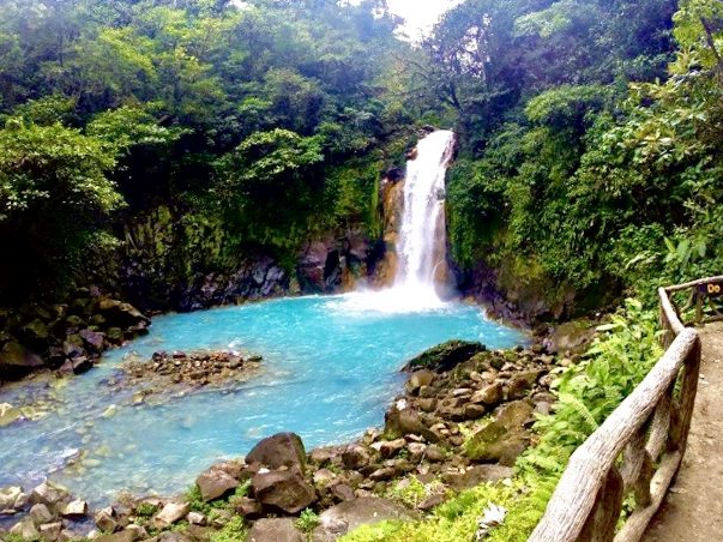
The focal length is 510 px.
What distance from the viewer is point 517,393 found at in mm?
8833

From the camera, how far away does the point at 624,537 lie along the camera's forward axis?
3.08m

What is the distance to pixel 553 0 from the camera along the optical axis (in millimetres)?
16869

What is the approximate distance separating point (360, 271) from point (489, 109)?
7337mm

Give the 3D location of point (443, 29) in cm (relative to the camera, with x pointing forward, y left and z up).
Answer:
(1873, -299, 884)

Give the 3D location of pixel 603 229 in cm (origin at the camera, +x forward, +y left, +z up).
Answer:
(1140, -539, 92)

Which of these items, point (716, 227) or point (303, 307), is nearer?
point (716, 227)

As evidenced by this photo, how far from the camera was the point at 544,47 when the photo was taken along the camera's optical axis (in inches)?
629

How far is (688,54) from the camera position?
846 centimetres

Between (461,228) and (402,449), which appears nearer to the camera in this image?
(402,449)

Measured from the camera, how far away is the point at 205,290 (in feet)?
61.1

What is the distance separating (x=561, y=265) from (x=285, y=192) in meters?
11.2

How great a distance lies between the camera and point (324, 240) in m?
19.6

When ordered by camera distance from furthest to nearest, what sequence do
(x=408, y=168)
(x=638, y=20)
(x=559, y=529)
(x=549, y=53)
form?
(x=408, y=168)
(x=549, y=53)
(x=638, y=20)
(x=559, y=529)

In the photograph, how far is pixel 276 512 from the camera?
20.4 feet

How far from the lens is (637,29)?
1273 cm

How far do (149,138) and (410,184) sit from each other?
363 inches

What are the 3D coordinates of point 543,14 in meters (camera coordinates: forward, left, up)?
(14.91, -5.32, 7.47)

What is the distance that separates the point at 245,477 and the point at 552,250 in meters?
9.26

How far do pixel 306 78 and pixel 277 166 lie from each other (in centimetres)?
539

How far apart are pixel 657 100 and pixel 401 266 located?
10325mm

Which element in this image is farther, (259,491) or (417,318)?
(417,318)

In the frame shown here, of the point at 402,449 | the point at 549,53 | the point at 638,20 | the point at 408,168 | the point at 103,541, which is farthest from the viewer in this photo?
the point at 408,168
